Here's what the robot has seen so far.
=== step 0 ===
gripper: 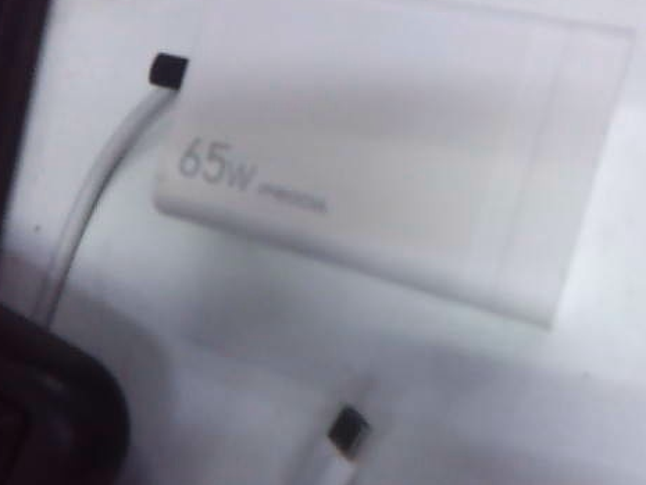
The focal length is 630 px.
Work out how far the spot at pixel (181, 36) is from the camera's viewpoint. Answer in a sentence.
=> In this image, the depth of the spot at pixel (181, 36) is roughly 144 mm.
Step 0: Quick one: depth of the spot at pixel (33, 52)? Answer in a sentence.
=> Along the camera's viewing axis, the spot at pixel (33, 52) is 154 mm out.
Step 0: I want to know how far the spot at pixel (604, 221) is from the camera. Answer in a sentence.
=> The z-distance from the camera to the spot at pixel (604, 221) is 109 mm.
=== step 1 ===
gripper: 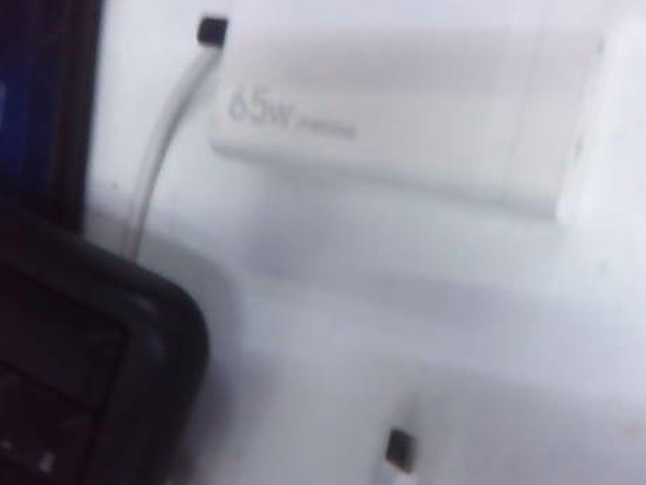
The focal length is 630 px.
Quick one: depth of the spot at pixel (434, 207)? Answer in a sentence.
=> The range from the camera to the spot at pixel (434, 207) is 133 mm.
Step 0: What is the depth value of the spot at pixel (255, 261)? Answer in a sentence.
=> The camera depth at the spot at pixel (255, 261) is 131 mm.
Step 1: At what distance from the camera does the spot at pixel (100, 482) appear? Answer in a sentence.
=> The spot at pixel (100, 482) lies at roughly 130 mm from the camera.
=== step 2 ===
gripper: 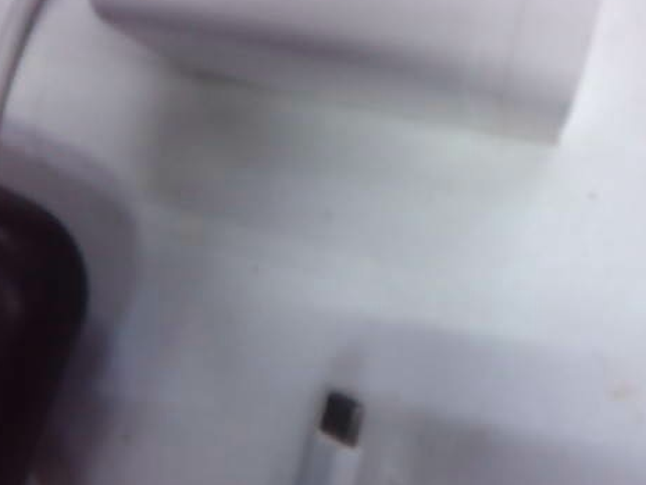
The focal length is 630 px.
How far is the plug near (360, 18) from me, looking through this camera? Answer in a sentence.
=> The distance between the lens and the plug near (360, 18) is 80 mm.
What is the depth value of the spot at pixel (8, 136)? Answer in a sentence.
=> The picture puts the spot at pixel (8, 136) at a depth of 129 mm.
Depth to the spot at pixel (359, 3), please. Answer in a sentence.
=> In camera coordinates, the spot at pixel (359, 3) has a depth of 80 mm.
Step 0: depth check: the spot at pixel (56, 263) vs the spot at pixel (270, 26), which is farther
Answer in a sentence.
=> Measured from the camera, the farther of the spot at pixel (56, 263) and the spot at pixel (270, 26) is the spot at pixel (56, 263).
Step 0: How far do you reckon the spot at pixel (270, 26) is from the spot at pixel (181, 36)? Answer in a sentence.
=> The 3D distance between the spot at pixel (270, 26) and the spot at pixel (181, 36) comes to 48 mm.
